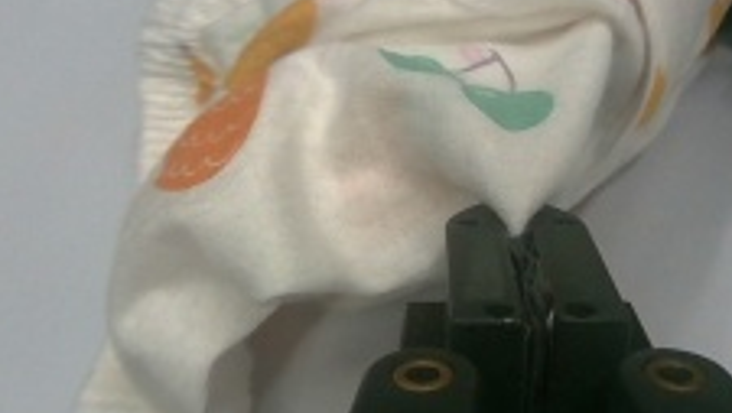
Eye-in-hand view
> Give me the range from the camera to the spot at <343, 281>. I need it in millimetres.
That's 103 mm.
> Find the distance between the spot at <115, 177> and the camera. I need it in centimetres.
Estimated at 21.1 cm.
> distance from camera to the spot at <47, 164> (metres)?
The camera is 0.223 m from the spot at <47, 164>.
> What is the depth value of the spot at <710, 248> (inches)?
Estimated at 5.7 in.
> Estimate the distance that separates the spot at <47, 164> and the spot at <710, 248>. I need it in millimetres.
About 187 mm apart.
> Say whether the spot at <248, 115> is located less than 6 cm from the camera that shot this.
No
